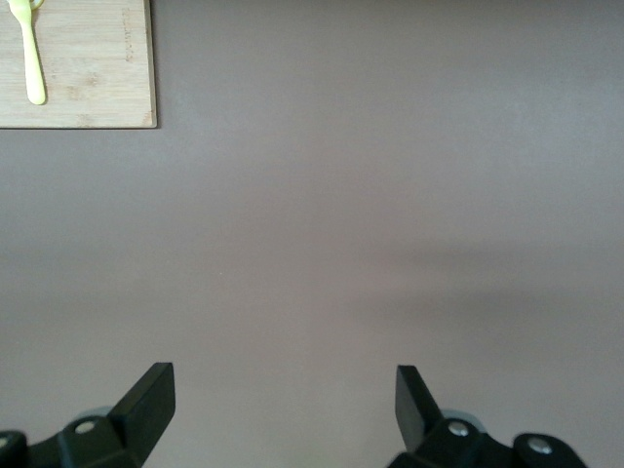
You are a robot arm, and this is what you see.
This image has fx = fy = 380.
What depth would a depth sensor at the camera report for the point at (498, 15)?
Measured from the camera, the point at (498, 15) is 523 mm away.

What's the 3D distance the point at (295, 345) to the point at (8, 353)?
A straight line from the point at (295, 345) to the point at (8, 353) would be 479 mm long.

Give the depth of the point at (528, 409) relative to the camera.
In camera coordinates, the point at (528, 409) has a depth of 628 mm.

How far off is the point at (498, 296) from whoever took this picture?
Looking through the camera, the point at (498, 296) is about 594 mm away.

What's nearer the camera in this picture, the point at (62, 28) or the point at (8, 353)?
Of the point at (62, 28) and the point at (8, 353), the camera is closer to the point at (62, 28).

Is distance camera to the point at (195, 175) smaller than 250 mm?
nope

